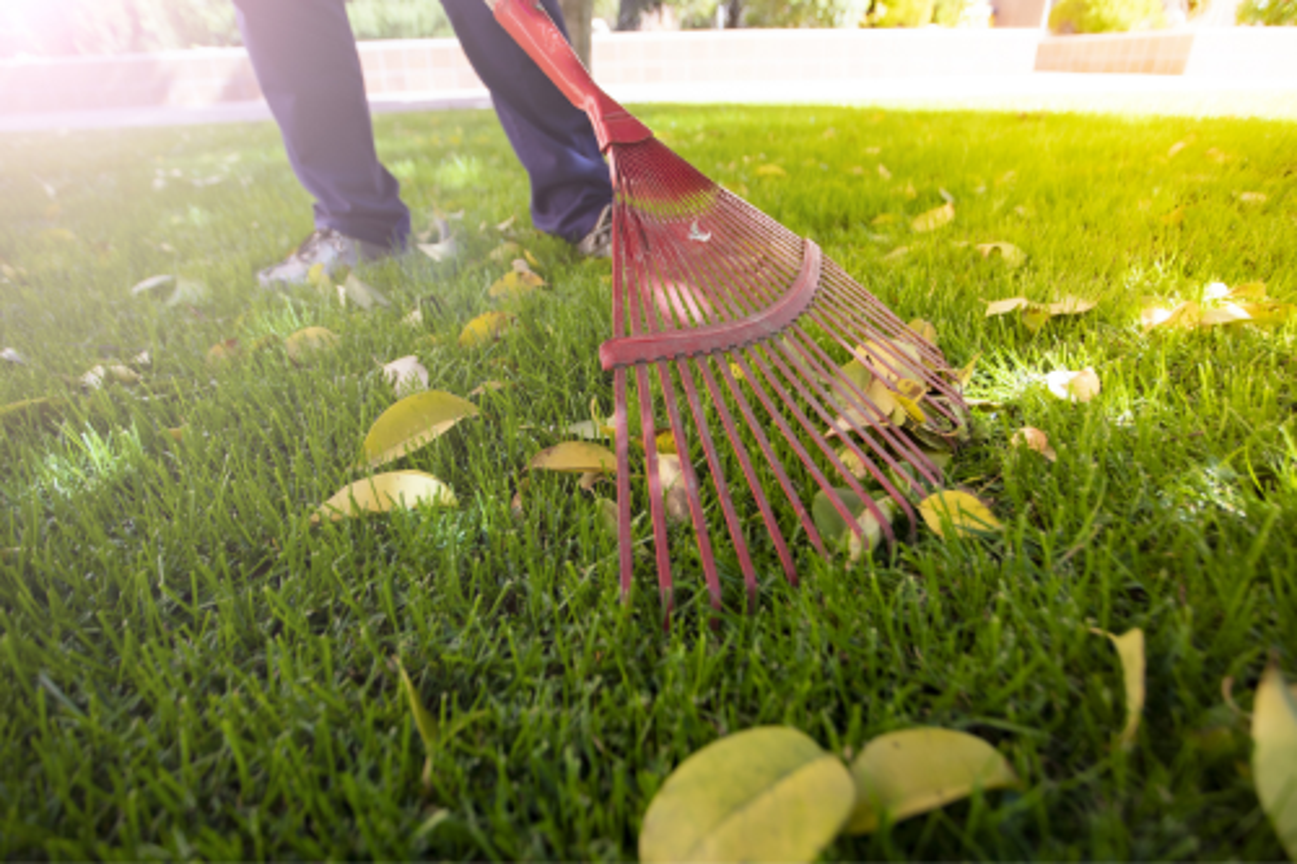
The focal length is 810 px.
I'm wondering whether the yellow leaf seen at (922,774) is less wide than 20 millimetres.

no

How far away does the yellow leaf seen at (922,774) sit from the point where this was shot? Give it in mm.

396

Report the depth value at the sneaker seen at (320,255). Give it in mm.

1288

